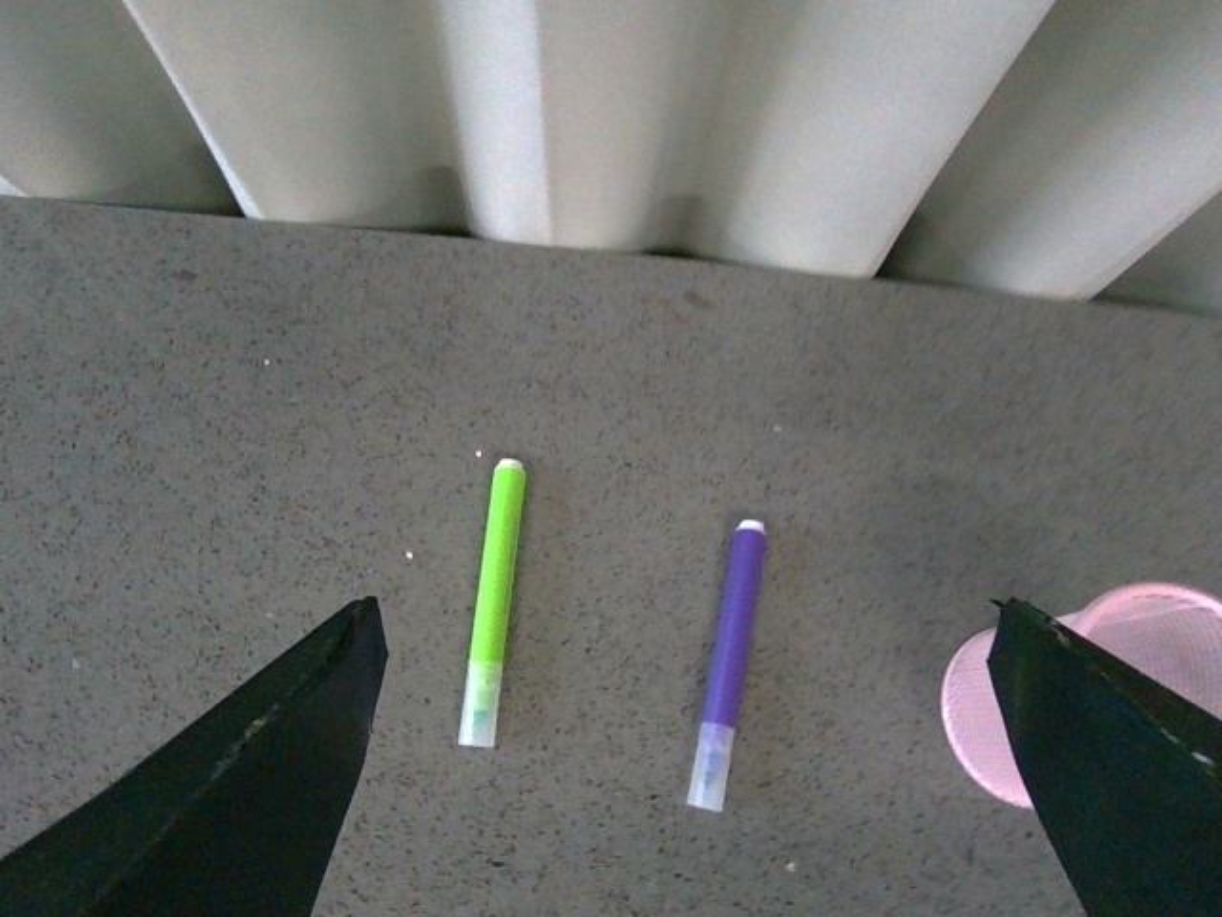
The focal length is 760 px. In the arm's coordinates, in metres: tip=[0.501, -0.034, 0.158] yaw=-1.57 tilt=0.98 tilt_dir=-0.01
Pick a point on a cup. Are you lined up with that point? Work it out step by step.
Cup: at (1159, 625)
Going straight down, the gripper lands at: (605, 774)
Offset right in the picture ≈ 0.191 m
Offset up in the picture ≈ 0.045 m
Picture right, in the arm's axes = (cos(yaw), sin(yaw)) = (cos(-1.57), sin(-1.57)) = (0.001, -1.000)
Picture up, in the arm's axes = (-sin(yaw), cos(yaw)) = (1.000, 0.001)
Move = offset right · picture right + offset up · picture up = 0.191 · (0.001, -1.000) + 0.045 · (1.000, 0.001) = (0.045, -0.191) m
Target = tip + move = (0.501, -0.034) + (0.045, -0.191) = (0.546, -0.225) m
Length of the move = √(0.045² + (-0.191)²) = 0.196 m
Lined up (within 0.02 m)? 0.196 ≥ 0.02, so no
